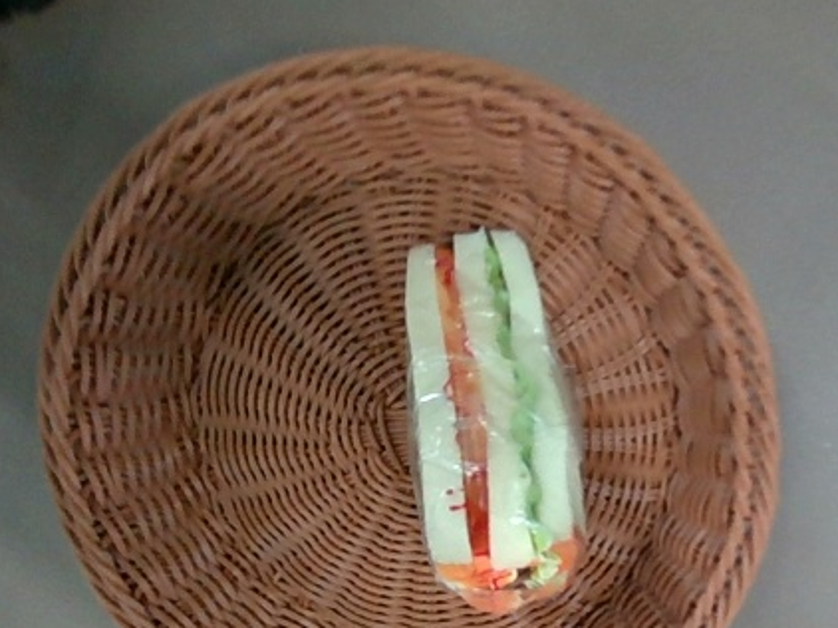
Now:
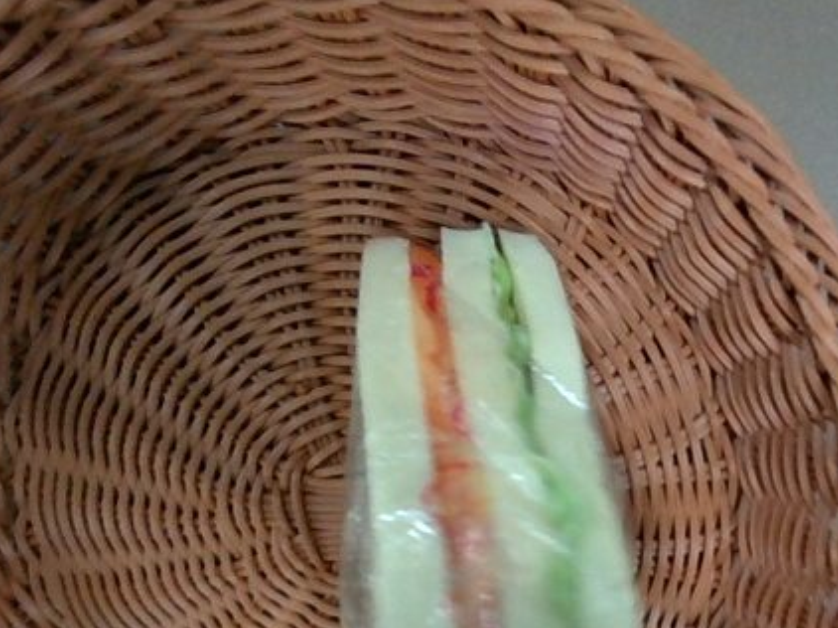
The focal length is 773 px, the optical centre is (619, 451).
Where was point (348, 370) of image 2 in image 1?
[404, 333]
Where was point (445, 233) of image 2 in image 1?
[456, 237]
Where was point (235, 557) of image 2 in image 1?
[345, 472]
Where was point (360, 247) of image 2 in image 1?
[406, 254]
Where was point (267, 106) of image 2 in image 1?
[339, 172]
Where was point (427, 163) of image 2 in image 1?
[444, 195]
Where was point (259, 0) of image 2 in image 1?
[333, 112]
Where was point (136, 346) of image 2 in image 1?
[270, 338]
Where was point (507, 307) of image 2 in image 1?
[496, 278]
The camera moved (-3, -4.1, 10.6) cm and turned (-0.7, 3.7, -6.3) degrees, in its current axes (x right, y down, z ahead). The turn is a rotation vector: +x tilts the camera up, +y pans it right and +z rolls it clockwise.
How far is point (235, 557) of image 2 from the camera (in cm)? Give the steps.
In image 1: (345, 472)
Lens distortion: small
Corrected for the turn = (345, 472) rotated by (0.7, -3.7, 6.3) degrees = (287, 429)
Shift in y = 429 - 557 = -128 px
Pixels from centre = 429 - 451 = -22 px
Depth = (focal length * move down - pixels from centre * move ahead) / shift = (773 * (-4.1) - (-22) * 10.6) / (-128) = (-3169.3 - (-233.2)) / (-128) = -2936.1 / (-128) = 22.9 cm
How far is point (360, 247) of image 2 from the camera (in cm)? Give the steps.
In image 1: (406, 254)
Lens distortion: small
Corrected for the turn = (406, 254) rotated by (0.7, -3.7, 6.3) degrees = (375, 215)
Shift in y = 215 - 247 = -32 px
Pixels from centre = 215 - 451 = -236 px
Depth = (focal length * move down - pixels from centre * move ahead) / shift = (773 * (-4.1) - (-236) * 10.6) / (-32) = (-3169.3 - (-2501.6)) / (-32) = -667.7 / (-32) = 20.9 cm
